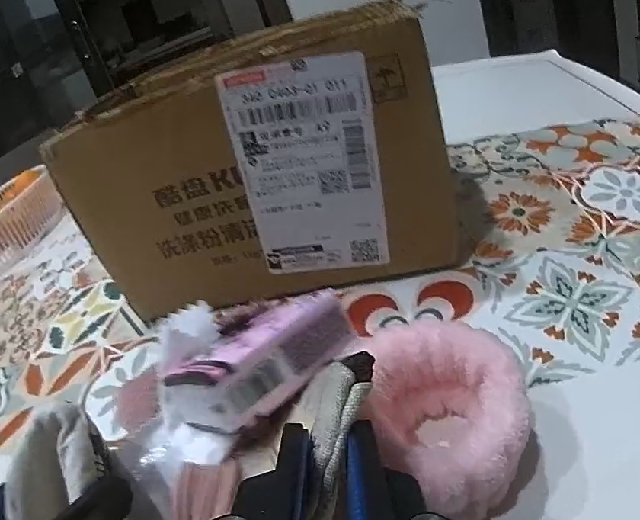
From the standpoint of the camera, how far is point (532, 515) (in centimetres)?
14.8

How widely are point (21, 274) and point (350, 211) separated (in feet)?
1.56

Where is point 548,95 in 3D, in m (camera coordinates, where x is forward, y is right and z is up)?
(0.473, 0.260, 0.195)

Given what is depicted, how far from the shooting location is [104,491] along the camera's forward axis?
0.13m

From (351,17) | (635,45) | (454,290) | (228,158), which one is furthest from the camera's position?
(635,45)

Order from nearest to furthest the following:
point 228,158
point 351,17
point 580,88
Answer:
point 228,158 < point 351,17 < point 580,88

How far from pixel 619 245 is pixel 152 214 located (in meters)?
0.29

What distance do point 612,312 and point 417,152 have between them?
133 mm

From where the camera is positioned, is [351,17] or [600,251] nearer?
[600,251]

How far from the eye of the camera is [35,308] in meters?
0.42

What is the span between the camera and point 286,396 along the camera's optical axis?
15.8cm

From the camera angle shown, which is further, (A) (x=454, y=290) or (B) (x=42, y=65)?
(B) (x=42, y=65)

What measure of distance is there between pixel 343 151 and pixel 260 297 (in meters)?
0.11

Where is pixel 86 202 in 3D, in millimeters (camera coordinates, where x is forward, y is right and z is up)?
(264, -143, 38)

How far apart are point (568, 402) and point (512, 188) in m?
0.19

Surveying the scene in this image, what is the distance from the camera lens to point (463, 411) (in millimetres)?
173

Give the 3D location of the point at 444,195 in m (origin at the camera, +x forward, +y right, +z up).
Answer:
(0.249, 0.067, 0.036)

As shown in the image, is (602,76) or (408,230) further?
(602,76)

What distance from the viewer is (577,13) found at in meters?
2.53

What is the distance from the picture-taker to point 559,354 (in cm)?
20.4

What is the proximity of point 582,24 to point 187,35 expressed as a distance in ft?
9.07

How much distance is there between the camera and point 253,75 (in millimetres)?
215

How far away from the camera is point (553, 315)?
22.5 cm
